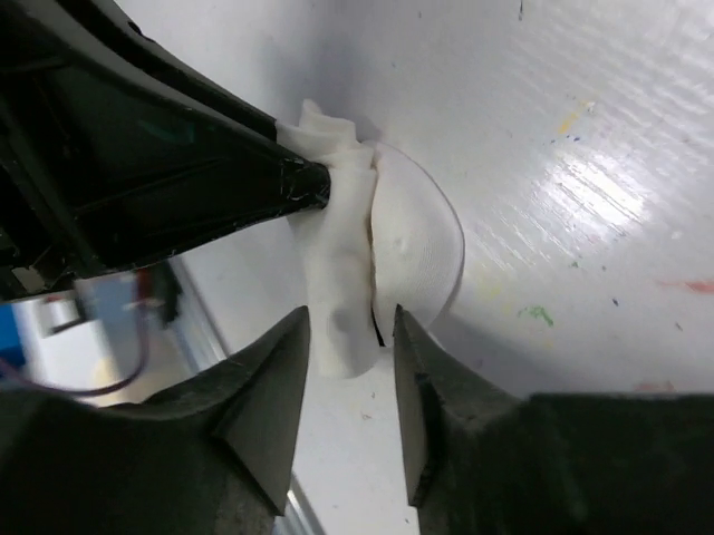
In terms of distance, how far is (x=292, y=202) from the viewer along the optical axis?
153mm

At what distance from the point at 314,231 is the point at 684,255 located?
11.6cm

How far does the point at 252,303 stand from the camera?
0.27m

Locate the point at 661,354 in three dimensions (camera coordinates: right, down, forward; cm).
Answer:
(6.8, 2.1, 10.1)

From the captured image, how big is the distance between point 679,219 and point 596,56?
4.1 cm

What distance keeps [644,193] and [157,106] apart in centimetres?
12.9

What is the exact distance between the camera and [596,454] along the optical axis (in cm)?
3.1

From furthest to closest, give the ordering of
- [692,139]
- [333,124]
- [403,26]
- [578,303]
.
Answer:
1. [333,124]
2. [403,26]
3. [578,303]
4. [692,139]

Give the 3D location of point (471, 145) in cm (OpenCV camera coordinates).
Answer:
(3.1, -3.5, 12.9)

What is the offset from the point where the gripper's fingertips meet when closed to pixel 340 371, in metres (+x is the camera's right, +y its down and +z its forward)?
(-0.004, 0.022, 0.018)

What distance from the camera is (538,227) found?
11.8 centimetres

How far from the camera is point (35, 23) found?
10.6cm

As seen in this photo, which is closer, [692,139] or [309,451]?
[692,139]

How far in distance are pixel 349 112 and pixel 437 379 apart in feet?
0.38

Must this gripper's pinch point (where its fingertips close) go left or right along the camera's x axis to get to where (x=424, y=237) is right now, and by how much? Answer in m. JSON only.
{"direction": "right", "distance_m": 0.025}

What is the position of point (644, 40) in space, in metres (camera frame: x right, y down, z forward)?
(0.058, -0.047, 0.091)

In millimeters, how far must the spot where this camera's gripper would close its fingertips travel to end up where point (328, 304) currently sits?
18

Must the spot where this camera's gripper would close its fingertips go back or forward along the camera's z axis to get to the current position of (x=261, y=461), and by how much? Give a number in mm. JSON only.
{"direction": "back", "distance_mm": 63}

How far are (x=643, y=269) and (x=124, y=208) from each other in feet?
0.49

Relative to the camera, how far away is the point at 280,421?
104mm

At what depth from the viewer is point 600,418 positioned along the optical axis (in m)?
0.03

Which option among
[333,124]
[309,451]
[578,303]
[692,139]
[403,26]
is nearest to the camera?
[692,139]

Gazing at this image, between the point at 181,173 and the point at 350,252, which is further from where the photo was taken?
the point at 350,252

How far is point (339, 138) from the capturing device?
15.8 cm

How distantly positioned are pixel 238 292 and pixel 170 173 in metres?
0.16

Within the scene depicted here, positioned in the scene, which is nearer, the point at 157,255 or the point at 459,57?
the point at 459,57

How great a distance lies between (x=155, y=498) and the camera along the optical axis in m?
0.05
